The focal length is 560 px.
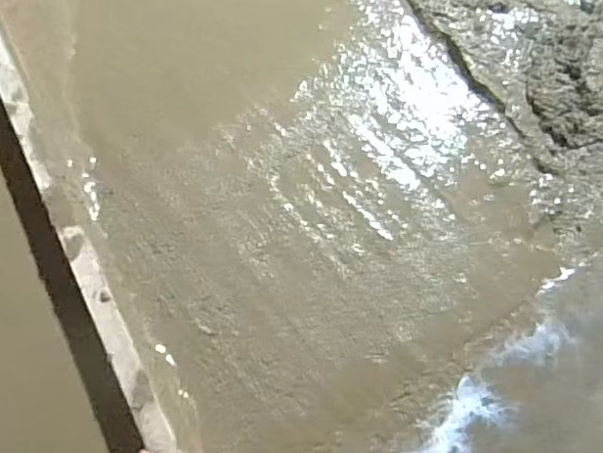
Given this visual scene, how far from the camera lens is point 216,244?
0.696 metres

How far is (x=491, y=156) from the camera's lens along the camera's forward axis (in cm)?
71.1

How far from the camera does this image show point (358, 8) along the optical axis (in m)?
0.823

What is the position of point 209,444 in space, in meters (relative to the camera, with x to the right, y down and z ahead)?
(-0.090, 0.217, 0.609)

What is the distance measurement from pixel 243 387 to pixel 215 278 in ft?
0.420

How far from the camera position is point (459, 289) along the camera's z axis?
0.654 meters

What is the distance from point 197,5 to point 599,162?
0.633 m

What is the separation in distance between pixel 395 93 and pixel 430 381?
37.9 cm

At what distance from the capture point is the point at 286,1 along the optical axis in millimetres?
848

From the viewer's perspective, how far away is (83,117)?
0.771 metres

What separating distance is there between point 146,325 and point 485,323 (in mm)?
380

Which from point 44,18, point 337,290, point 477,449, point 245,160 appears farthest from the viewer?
point 44,18

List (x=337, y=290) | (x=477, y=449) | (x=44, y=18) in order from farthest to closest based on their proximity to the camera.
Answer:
(x=44, y=18) → (x=337, y=290) → (x=477, y=449)

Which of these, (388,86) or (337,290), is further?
(388,86)

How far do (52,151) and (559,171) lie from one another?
0.653 metres

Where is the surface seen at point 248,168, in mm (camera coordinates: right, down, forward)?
(-66, -77, 731)

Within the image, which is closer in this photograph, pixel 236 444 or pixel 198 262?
pixel 236 444

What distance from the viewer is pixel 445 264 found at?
2.177 feet

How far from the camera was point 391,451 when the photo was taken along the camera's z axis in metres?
0.599

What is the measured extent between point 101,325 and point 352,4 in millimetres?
565

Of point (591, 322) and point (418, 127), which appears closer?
point (591, 322)

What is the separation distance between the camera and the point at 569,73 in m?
0.734

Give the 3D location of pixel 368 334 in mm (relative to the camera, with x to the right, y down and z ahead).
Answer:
(77, 117, 640)
